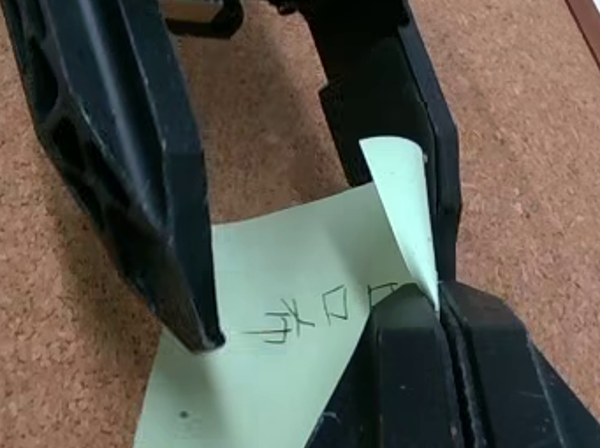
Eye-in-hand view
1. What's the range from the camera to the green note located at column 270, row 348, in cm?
11.8 cm
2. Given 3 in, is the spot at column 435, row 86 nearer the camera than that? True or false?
false
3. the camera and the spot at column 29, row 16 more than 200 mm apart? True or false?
false
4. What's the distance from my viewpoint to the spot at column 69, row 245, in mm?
159 mm
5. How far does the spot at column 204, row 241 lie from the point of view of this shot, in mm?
110 mm
